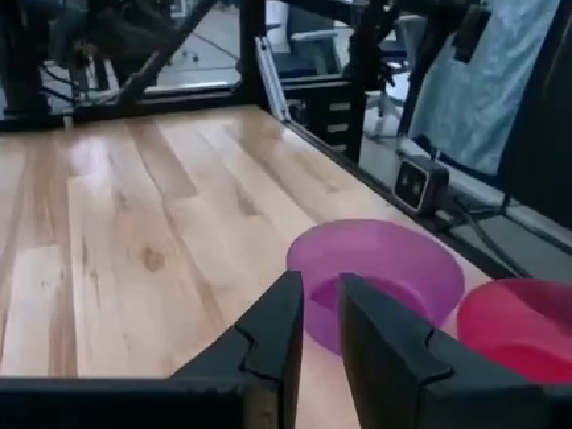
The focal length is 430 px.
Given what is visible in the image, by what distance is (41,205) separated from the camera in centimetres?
44.9

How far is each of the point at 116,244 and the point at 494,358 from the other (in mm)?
318

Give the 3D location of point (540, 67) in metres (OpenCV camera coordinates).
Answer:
(1.332, -0.766, 2.245)

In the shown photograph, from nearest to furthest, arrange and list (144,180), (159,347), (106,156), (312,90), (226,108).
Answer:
(159,347), (144,180), (106,156), (226,108), (312,90)

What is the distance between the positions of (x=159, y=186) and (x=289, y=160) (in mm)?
173

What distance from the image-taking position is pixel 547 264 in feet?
6.407

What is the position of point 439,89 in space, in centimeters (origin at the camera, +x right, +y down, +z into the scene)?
(106.4, -87.1, 299.1)

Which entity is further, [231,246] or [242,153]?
[242,153]

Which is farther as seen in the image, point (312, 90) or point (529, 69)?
point (529, 69)

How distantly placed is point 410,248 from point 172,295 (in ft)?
0.619

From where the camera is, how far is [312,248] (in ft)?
1.089

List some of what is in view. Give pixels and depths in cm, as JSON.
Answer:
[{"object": "red bowl", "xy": [556, 339], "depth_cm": 27.8}, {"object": "purple bowl", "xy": [371, 268], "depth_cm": 35.0}]

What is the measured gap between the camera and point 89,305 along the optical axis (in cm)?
31.8

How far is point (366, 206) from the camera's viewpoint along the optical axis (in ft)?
1.508

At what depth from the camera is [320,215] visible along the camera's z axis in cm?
44.0

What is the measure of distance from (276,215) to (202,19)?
0.440 metres

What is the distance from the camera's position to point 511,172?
250.7 centimetres

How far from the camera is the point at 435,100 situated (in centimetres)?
304.2
